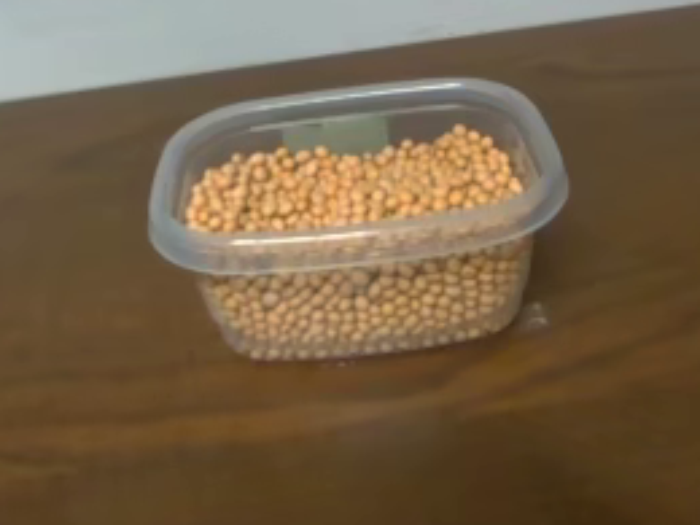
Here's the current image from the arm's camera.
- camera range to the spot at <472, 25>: 608 mm
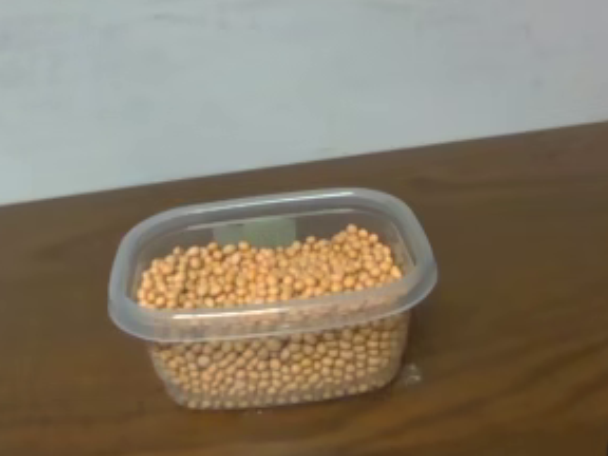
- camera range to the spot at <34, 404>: 364 mm
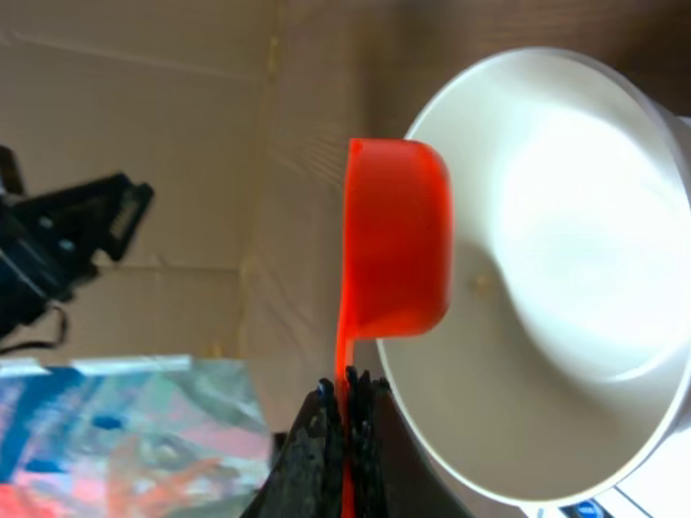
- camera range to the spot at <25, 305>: 354 mm
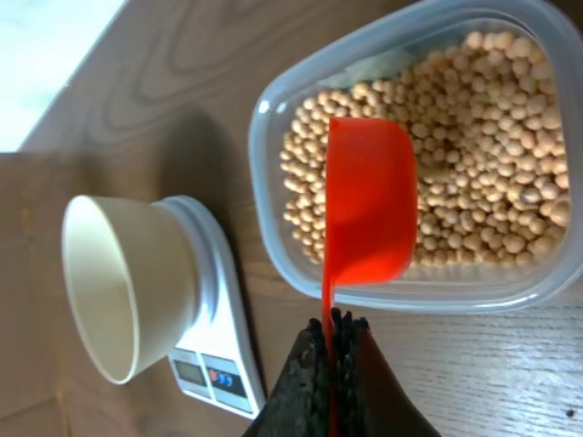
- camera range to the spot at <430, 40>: 151 mm
